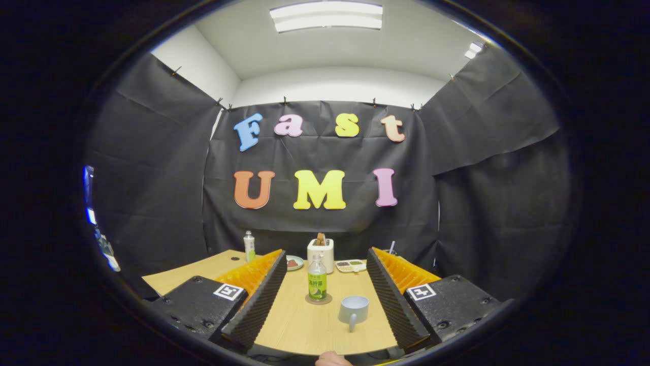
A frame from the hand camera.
pixel (444, 123) camera range ... 0.952 m.
depth of pixel (237, 201) ... 0.990 m.
pixel (249, 200) distance to camera ... 1.003 m.
